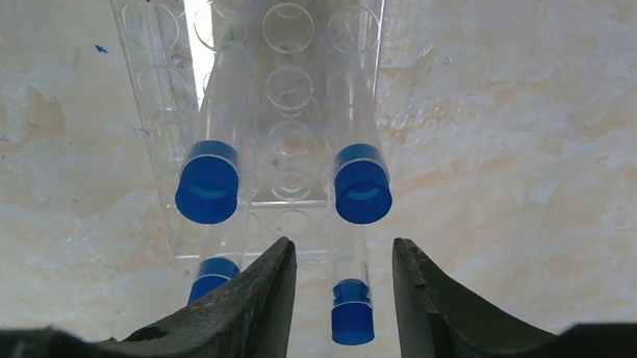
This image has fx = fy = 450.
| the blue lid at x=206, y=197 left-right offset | Left by 0.028 meters |
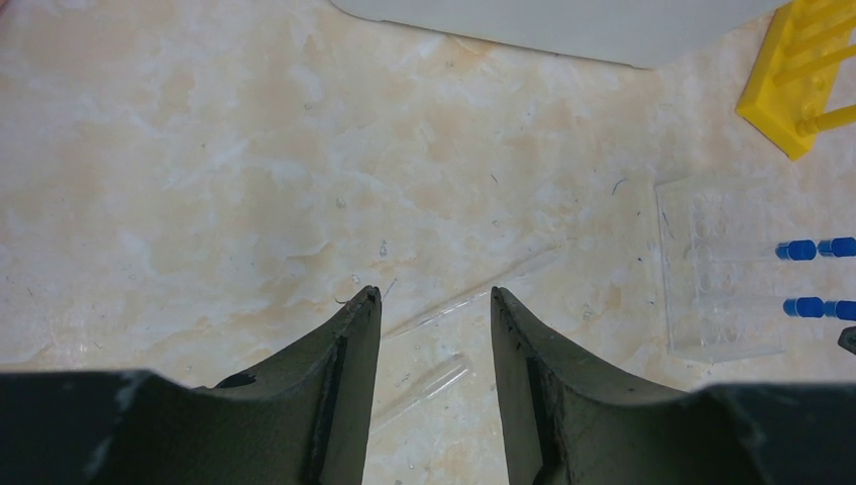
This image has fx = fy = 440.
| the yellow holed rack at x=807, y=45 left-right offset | Right by 0.321 meters |
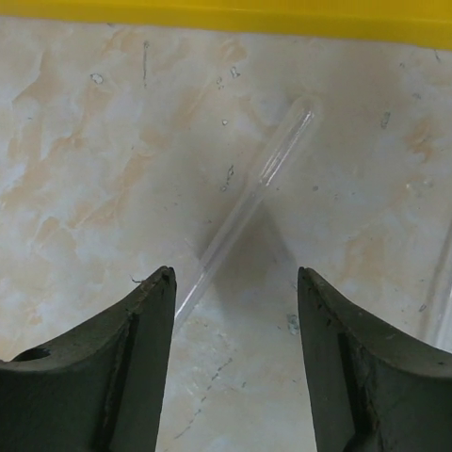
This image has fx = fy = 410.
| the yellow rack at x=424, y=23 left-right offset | Right by 0.061 meters |
